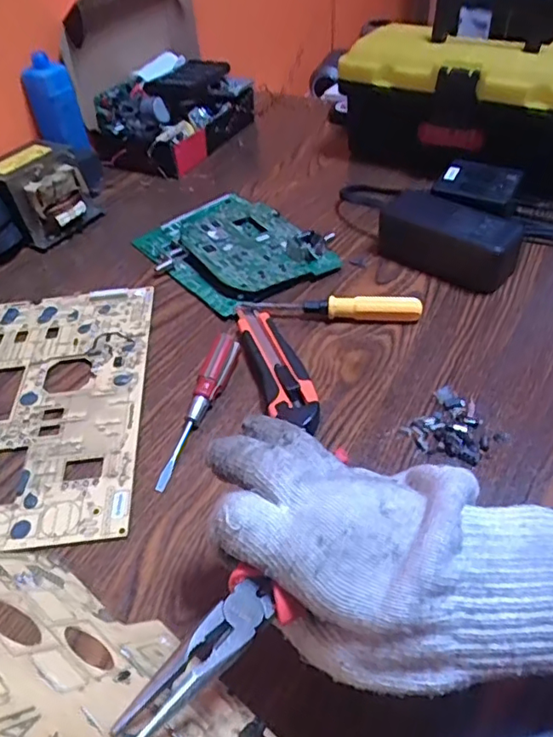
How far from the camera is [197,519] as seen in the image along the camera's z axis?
0.389m

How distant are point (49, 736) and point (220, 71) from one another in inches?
30.89

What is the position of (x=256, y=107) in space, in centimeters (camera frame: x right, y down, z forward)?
(-2.9, -37.6, 82.8)

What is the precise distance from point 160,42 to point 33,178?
0.385 meters

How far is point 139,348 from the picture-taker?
50.8 cm

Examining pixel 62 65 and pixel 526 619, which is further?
pixel 62 65

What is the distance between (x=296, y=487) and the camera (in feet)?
0.783

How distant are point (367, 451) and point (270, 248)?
0.262 metres

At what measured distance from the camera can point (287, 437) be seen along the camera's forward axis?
276 mm

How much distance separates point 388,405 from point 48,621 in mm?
296

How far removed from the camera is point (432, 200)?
0.555 metres

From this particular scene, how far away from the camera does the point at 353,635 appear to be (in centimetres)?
21.2

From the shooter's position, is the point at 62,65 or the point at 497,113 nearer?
the point at 497,113

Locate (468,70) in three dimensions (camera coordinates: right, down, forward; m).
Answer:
(0.197, -0.306, 0.589)

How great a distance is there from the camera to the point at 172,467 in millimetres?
417

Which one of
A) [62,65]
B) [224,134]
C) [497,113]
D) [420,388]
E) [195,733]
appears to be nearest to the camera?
[195,733]

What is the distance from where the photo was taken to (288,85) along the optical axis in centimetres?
184.3

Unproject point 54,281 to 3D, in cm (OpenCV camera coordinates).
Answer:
(-23.5, -9.3, 60.9)

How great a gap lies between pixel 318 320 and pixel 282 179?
0.980 feet

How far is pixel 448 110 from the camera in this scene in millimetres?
616

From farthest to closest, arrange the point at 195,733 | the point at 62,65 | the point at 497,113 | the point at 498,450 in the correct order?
1. the point at 62,65
2. the point at 497,113
3. the point at 498,450
4. the point at 195,733

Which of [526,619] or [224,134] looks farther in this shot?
[224,134]

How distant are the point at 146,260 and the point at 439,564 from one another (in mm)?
493
